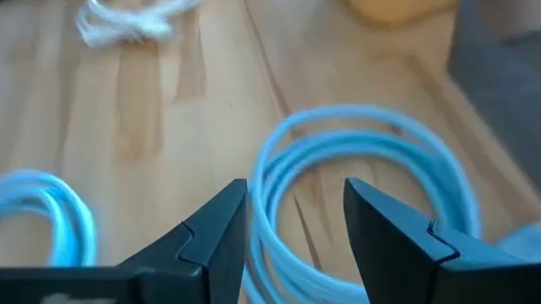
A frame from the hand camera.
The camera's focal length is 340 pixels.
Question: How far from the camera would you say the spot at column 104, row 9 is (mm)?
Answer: roughly 371 mm

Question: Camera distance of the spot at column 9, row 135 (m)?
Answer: roughly 0.310 m

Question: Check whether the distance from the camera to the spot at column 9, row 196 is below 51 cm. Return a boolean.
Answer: true

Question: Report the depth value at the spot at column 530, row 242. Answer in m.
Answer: roughly 0.186 m

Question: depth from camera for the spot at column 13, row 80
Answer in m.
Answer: roughly 0.356 m

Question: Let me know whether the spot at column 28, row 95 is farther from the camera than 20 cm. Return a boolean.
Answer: true

